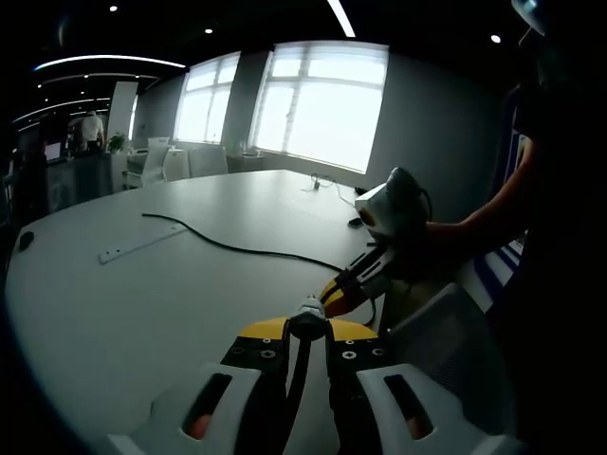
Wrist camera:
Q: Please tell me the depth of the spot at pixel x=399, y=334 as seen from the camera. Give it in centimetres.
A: roughly 29.6 cm
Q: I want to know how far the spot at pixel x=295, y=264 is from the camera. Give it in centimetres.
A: roughly 50.4 cm
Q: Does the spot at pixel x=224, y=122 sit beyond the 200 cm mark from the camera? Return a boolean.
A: true
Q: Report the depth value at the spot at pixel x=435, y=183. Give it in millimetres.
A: roughly 1862 mm
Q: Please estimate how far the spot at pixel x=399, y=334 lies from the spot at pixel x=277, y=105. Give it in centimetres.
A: roughly 313.4 cm
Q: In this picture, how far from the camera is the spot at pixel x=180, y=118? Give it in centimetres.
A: roughly 360.3 cm
